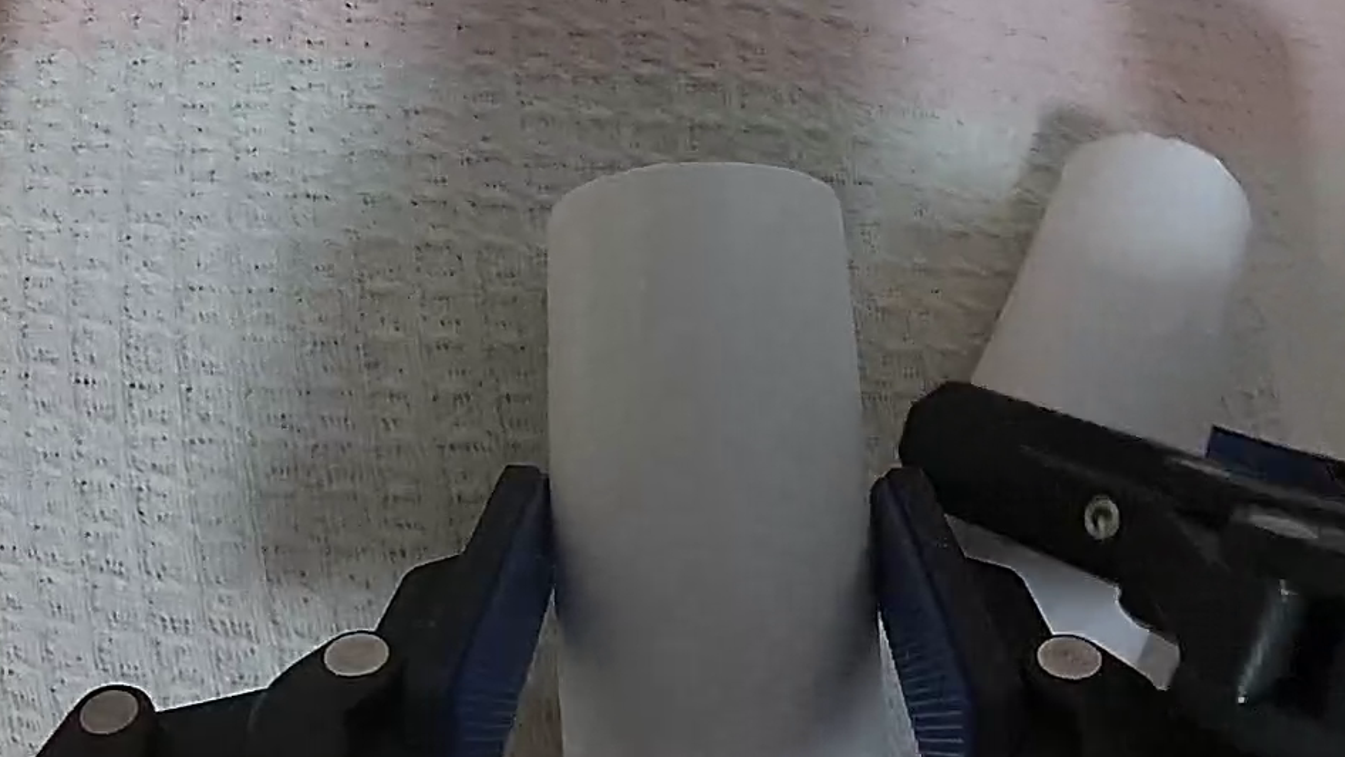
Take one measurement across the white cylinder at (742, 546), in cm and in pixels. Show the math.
Physical size ~ 3.8 cm
Opposite edges: (561, 558), (866, 538)
Size in pixels = sqrt((866 - 561)**2 + (558 - 538)**2) = 306 px
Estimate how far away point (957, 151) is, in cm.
17.6
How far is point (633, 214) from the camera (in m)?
0.11
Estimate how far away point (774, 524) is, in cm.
9.8
